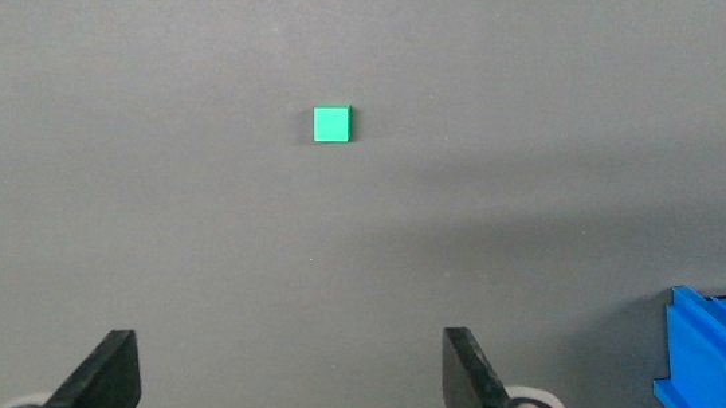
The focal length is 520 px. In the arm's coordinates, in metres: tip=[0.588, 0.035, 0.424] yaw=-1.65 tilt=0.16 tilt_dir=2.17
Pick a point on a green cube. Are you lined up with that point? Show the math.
Green cube: pixel (330, 117)
Spot straight below the gripper: (363, 151)
Offset right in the picture ≈ -0.032 m
Offset up in the picture ≈ 0.041 m
Picture right, in the arm's axes = (cos(yaw), sin(yaw)) = (cos(-1.65), sin(-1.65)) = (-0.079, -0.997)
Picture up, in the arm's axes = (-sin(yaw), cos(yaw)) = (0.997, -0.079)
Move = offset right × picture right + offset up × picture up = -0.032 × (-0.079, -0.997) + 0.041 × (0.997, -0.079) = (0.043, 0.029) m
New position = tip + move = (0.588, 0.035) + (0.043, 0.029) = (0.631, 0.064) m
Distance to move = √(0.043² + 0.029²) = 0.052 m
Lined up (within 0.02 m)? 0.052 ≥ 0.02, so no
